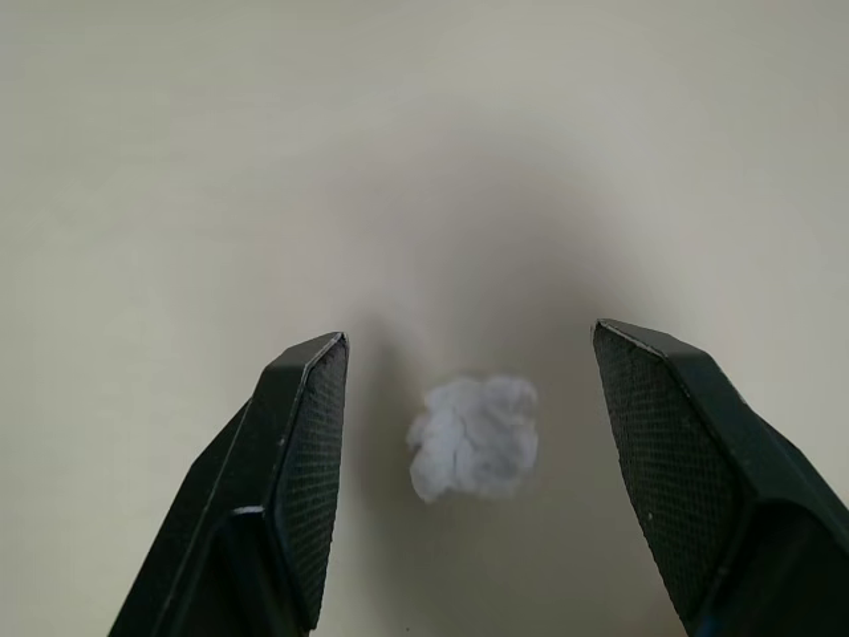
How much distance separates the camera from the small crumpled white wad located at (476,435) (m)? 0.123 meters
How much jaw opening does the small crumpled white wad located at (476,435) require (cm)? 3.2 centimeters
